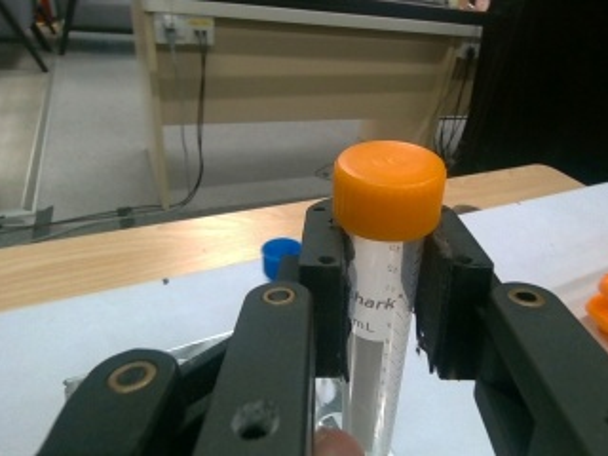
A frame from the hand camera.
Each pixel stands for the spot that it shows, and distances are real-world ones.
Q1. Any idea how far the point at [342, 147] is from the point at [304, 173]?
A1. Going straight from the point at [342, 147] to the point at [304, 173] covers 40 cm.

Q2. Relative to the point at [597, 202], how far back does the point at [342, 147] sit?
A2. Seen from the camera, the point at [342, 147] lies further off than the point at [597, 202] by about 176 cm.

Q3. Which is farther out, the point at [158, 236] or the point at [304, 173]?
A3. Looking at the point at [158, 236] and the point at [304, 173], the one further back is the point at [304, 173].

